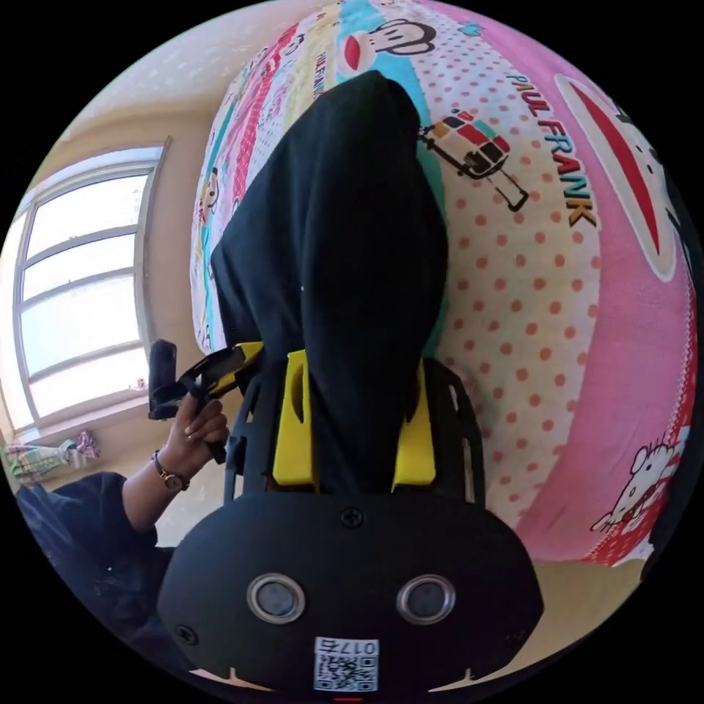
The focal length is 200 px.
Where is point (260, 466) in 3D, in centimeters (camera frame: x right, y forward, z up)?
(-3.0, 6.2, -3.7)

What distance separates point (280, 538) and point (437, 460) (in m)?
0.06

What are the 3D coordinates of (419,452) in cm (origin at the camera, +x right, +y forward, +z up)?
(2.6, 6.6, -3.2)

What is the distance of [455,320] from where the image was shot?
8.9 cm

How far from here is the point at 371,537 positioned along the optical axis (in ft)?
0.13

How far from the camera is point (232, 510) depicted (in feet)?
0.14

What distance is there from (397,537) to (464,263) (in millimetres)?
112

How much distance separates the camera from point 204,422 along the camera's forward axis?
0.713 feet

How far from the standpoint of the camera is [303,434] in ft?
0.24

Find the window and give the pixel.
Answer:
[81, 293]

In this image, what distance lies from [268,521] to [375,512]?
2.9cm

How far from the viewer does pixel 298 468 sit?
62 mm

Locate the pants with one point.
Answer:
[337,257]

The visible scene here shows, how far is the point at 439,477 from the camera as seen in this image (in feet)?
0.19

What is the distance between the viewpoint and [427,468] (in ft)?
0.20

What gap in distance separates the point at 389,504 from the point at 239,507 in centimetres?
4.3
